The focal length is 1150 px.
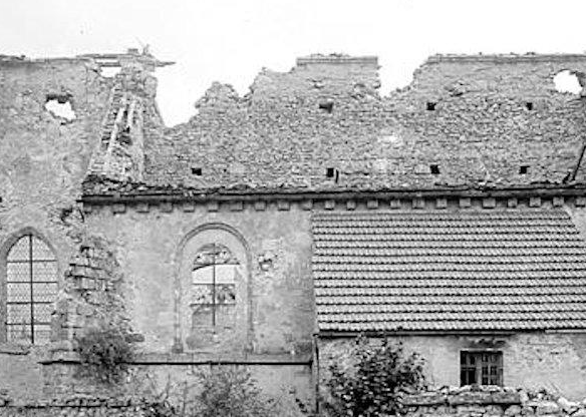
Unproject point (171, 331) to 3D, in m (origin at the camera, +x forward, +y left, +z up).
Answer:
(20.74, 2.21, -2.23)

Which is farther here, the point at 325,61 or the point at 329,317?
the point at 325,61

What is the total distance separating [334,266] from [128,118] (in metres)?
10.2

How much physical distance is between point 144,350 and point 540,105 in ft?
47.2

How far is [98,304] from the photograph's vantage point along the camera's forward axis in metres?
20.1

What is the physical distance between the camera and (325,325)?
1801 centimetres

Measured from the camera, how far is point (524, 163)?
29.5 metres

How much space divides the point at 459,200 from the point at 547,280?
2719 millimetres

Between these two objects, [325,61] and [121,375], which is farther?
[325,61]

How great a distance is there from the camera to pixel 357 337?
18002 mm

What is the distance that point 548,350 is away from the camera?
18.2 m

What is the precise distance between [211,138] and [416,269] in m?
11.7

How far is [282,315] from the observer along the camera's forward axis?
2072 centimetres

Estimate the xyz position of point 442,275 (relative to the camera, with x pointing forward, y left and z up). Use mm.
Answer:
(19333, -2488, -1118)

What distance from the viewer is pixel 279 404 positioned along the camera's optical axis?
19.3 meters

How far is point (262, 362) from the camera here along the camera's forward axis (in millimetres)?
20231

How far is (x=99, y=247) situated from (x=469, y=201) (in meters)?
6.77

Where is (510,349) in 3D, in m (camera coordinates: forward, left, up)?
(18.14, -3.41, -2.21)

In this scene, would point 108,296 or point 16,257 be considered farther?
point 16,257

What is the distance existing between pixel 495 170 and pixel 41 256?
38.7 ft

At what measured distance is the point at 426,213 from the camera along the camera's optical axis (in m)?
21.1
